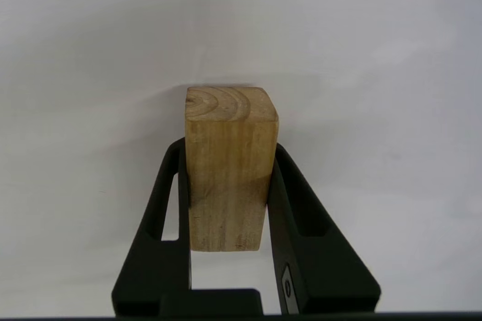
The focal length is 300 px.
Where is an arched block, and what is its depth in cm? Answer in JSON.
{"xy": [228, 174], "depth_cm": 10.6}
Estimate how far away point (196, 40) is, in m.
0.115
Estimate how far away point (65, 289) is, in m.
0.199
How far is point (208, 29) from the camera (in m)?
0.113
